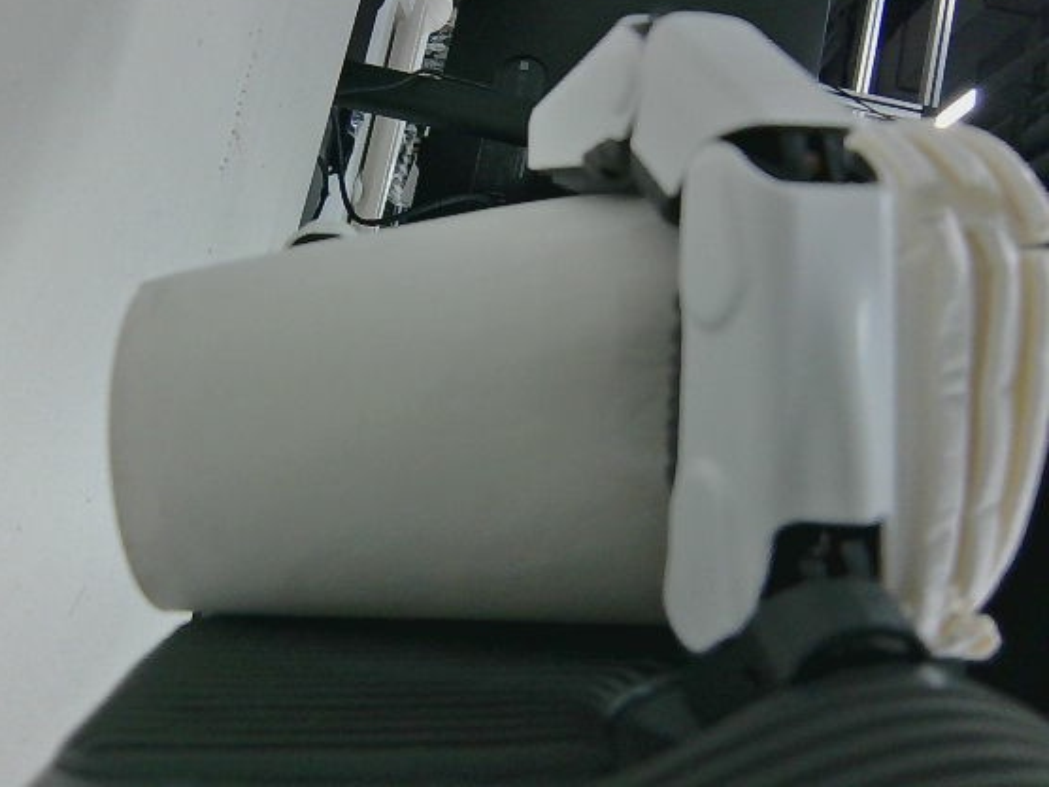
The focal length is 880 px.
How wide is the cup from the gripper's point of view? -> Approximately 53 mm
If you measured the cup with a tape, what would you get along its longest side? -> Approximately 75 mm
